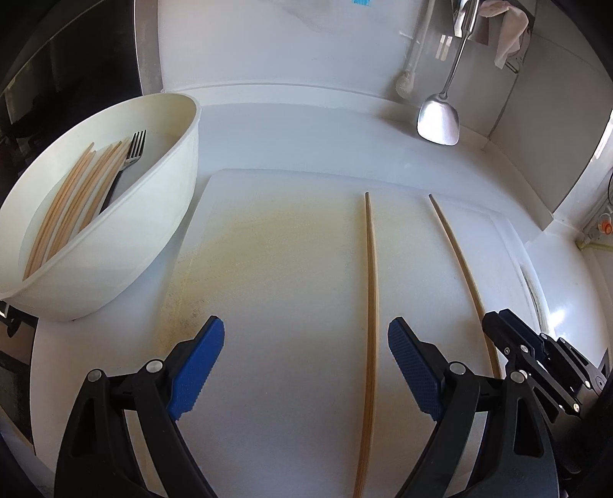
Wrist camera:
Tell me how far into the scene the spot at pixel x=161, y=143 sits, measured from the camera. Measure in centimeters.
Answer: That's 21.5 centimeters.
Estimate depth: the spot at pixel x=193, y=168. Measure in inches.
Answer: 6.7 inches from the camera.
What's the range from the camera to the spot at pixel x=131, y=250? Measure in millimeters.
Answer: I'd estimate 119 millimeters.
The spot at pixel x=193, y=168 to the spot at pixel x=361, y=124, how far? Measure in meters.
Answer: About 0.291 meters apart.
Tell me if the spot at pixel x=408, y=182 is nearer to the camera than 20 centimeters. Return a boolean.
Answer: False
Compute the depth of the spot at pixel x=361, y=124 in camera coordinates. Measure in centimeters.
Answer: I'd estimate 34.1 centimeters.
